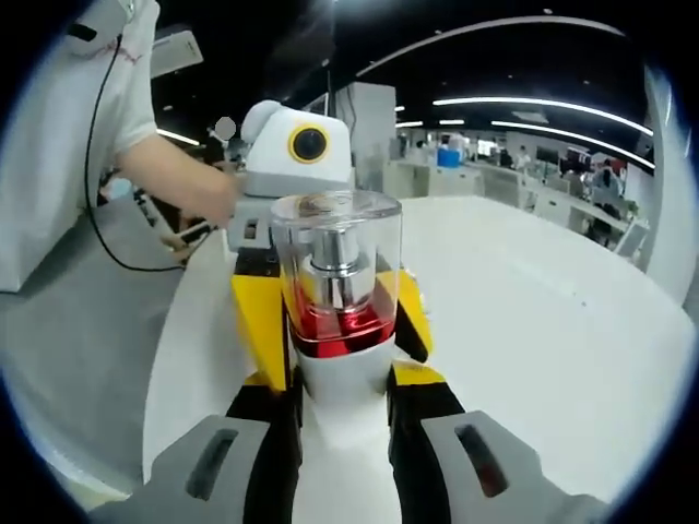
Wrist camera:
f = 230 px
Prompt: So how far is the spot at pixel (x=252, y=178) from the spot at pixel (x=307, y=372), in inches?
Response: approx 4.9 inches

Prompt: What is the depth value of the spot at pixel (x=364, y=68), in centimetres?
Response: Looks like 328.4 centimetres.

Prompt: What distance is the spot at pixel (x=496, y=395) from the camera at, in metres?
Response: I'd estimate 0.151 metres.

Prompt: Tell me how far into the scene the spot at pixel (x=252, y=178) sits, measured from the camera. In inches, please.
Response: Maybe 5.5 inches.

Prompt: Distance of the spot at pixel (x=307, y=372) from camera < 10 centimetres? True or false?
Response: True.

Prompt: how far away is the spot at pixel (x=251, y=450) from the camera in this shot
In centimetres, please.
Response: Somewhere near 4.4 centimetres.

